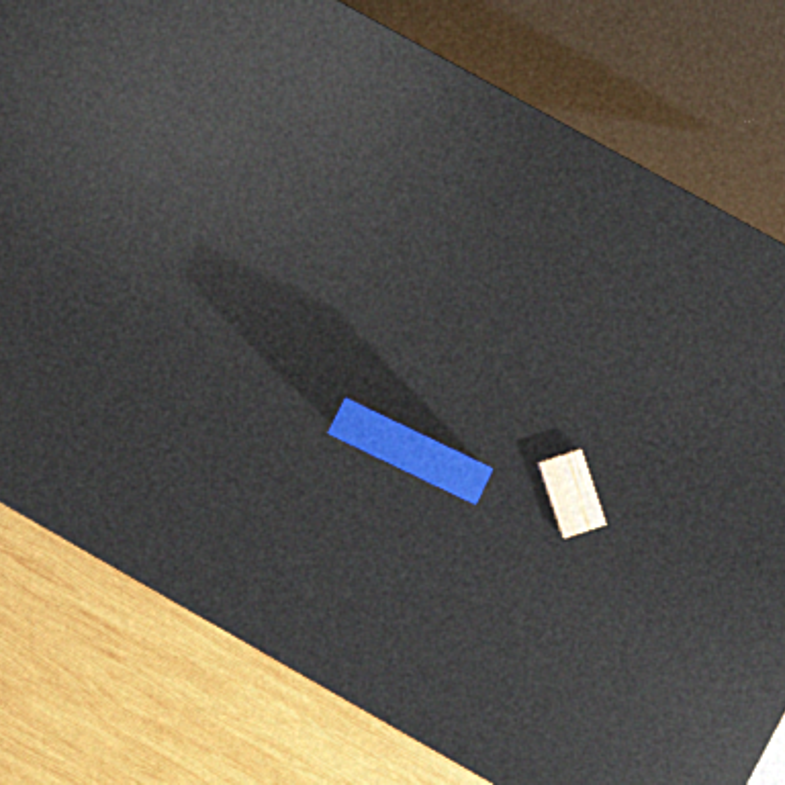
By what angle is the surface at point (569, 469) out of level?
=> 0 deg.
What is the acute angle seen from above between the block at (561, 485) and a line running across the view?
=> 72 deg.
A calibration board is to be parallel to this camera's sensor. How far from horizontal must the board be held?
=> 4 deg.
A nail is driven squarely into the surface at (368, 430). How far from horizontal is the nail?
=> 90 deg.
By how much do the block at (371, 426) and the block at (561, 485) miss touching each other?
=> 4.7 cm.
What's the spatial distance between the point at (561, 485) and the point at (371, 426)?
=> 20.0 cm.
